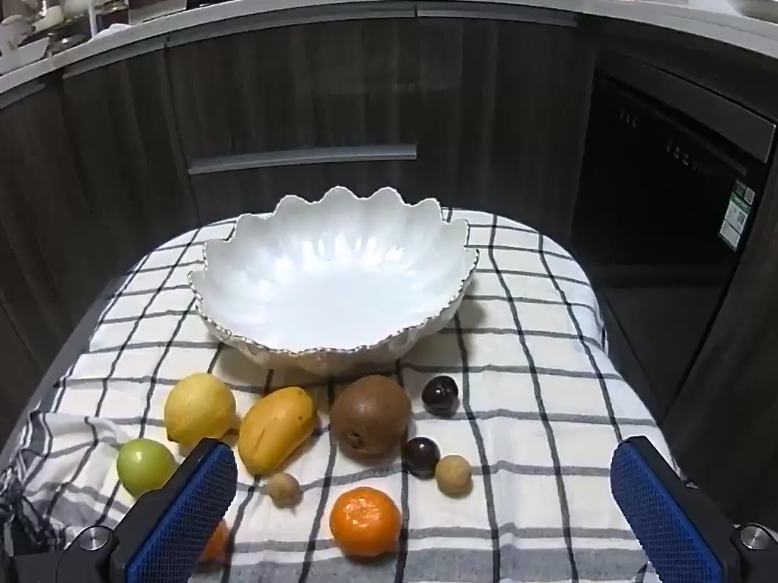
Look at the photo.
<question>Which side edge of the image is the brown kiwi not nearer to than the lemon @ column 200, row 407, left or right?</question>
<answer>left</answer>
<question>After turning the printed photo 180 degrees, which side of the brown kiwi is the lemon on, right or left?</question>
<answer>right</answer>
